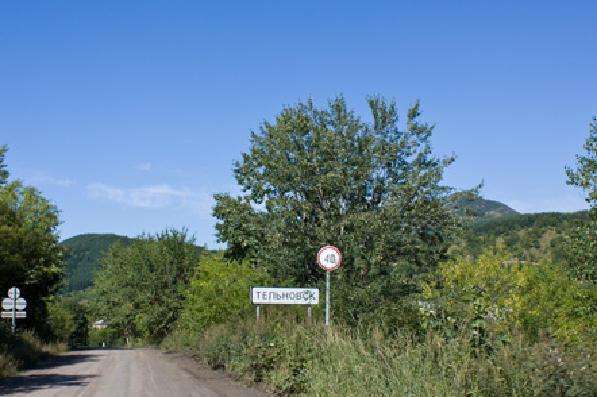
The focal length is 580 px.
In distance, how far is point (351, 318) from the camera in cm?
1513

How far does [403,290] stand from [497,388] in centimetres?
1299

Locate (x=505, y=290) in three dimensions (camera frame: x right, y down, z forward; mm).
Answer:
(4770, 2149, 13736)

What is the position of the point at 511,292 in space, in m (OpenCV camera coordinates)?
(4.88, 2.18, 13.71)

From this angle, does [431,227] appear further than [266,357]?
Yes

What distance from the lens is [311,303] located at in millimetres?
14861

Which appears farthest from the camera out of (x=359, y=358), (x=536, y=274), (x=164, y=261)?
(x=164, y=261)

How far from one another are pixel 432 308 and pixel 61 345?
36705 millimetres

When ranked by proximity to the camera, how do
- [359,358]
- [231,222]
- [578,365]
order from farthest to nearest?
[231,222] > [359,358] > [578,365]

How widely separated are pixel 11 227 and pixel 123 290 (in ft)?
61.4

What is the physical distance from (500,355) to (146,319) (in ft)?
142

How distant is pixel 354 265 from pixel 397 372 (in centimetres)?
998

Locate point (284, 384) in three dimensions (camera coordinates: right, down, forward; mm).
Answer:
(-316, 4086, 12695)

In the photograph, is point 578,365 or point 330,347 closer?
point 578,365

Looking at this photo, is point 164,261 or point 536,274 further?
point 164,261

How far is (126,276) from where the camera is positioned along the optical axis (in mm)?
50122

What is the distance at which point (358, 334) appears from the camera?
1146cm

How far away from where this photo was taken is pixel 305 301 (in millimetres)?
14955

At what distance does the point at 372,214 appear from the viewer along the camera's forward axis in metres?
19.6

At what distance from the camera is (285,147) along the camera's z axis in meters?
22.0

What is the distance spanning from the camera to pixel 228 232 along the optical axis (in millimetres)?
33730

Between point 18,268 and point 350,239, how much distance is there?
2283 centimetres

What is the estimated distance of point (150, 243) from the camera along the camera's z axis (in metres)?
48.3
